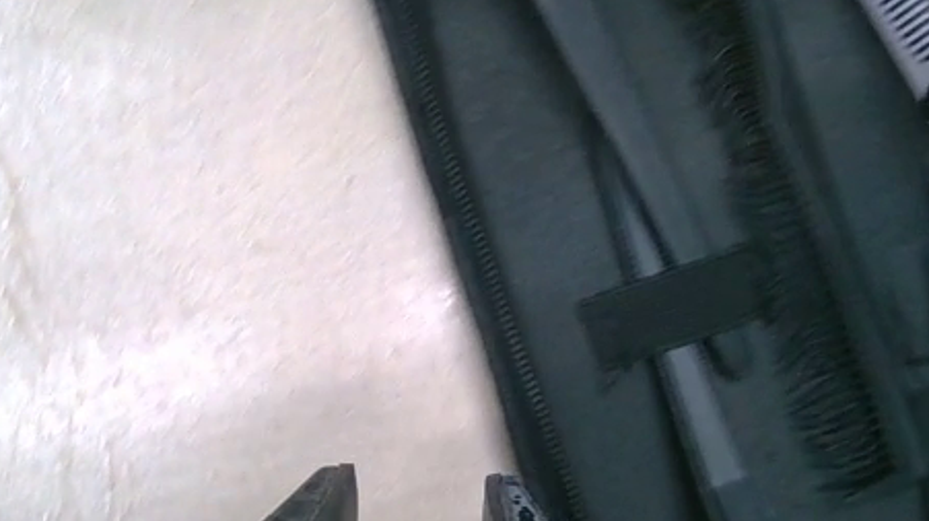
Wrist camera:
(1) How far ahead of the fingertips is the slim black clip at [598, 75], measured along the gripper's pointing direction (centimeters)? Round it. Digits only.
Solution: 9
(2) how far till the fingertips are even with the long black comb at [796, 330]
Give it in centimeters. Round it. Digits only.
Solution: 5
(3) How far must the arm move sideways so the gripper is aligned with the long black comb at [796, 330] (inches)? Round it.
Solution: 3 right
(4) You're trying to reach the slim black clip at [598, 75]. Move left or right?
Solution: right
